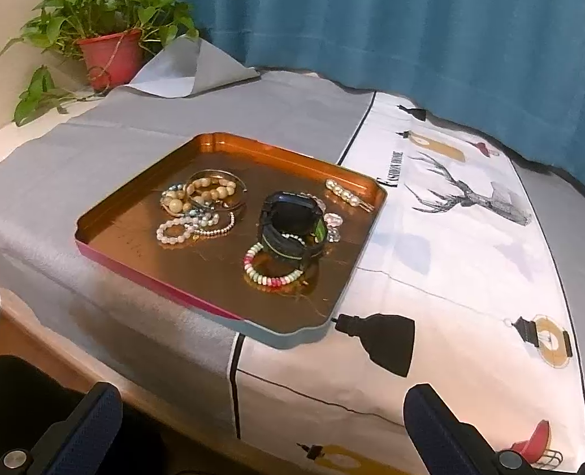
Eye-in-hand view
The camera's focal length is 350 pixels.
Input: From the camera, how far is the white printed cloth @ column 458, row 268, in centimetres? Roughly is fine.
Output: 32cm.
Input: From the camera, how far is the pearl hair clip @ column 345, row 193, in centimetres? Roughly is fine.
Output: 39cm.
Input: From the camera, how far is the potted plant @ column 111, row 34, in centimetres? Roughly is fine.
Output: 58cm.
